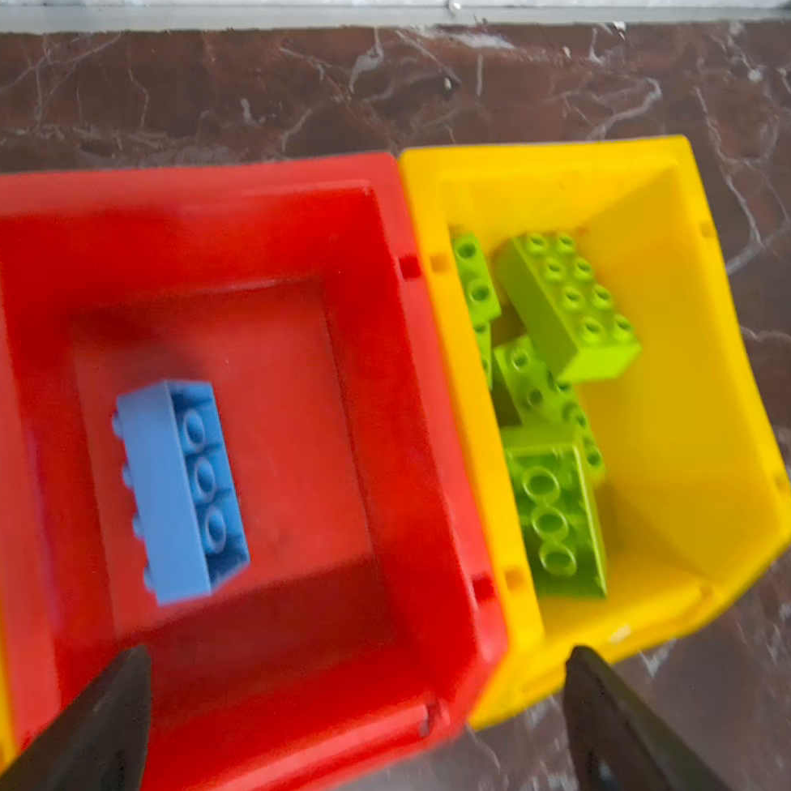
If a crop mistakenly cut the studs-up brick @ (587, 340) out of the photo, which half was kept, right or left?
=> Left
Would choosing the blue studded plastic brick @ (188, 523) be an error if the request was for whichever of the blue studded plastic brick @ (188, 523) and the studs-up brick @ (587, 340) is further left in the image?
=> No
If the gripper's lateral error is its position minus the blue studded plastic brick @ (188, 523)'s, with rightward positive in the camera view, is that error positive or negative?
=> Positive
